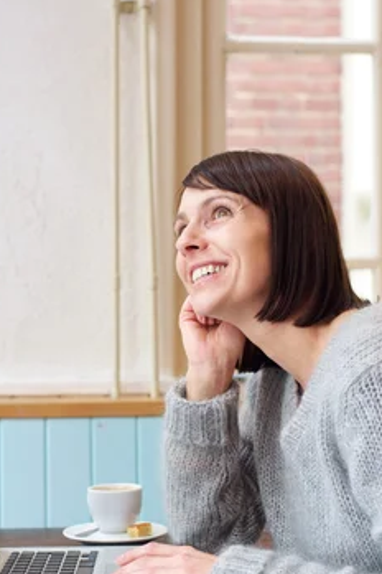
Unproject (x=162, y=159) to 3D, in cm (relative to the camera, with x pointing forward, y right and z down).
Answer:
(233, -6, -28)

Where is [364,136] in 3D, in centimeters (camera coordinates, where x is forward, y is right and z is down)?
(251, 42, -36)

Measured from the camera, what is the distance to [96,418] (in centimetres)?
221

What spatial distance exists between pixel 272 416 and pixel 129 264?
91cm

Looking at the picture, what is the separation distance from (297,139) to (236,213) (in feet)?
3.93

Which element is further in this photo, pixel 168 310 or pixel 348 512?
pixel 168 310

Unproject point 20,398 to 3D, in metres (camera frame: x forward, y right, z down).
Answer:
(2.26, -0.37, 0.24)

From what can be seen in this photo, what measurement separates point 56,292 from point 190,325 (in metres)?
0.77

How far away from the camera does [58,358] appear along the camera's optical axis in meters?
2.30

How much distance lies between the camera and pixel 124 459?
2208mm

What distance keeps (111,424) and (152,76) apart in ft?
2.51

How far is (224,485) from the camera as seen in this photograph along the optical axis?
1.49 metres

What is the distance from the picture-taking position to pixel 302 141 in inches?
100

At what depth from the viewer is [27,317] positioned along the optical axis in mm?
2297

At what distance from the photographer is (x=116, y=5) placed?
2305 millimetres

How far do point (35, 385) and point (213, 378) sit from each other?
0.85 m

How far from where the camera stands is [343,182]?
252 centimetres

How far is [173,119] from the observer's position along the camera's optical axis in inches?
92.3

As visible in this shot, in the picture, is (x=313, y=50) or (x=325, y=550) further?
(x=313, y=50)

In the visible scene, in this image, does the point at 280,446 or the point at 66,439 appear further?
the point at 66,439

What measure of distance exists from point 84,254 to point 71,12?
20.9 inches
